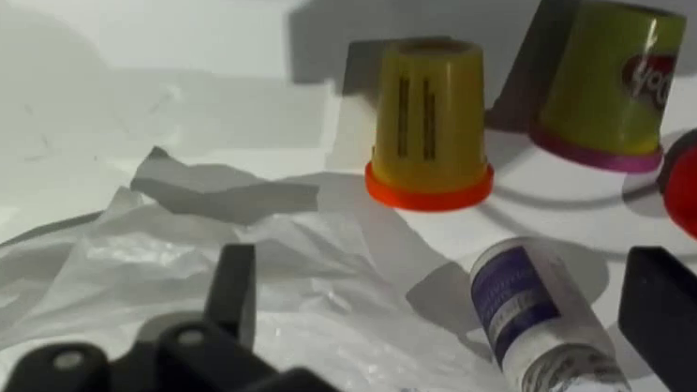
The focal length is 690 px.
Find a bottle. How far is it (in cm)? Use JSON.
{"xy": [548, 338], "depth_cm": 27.6}
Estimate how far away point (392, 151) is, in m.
0.260
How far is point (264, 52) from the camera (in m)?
0.274
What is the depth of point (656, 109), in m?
0.251
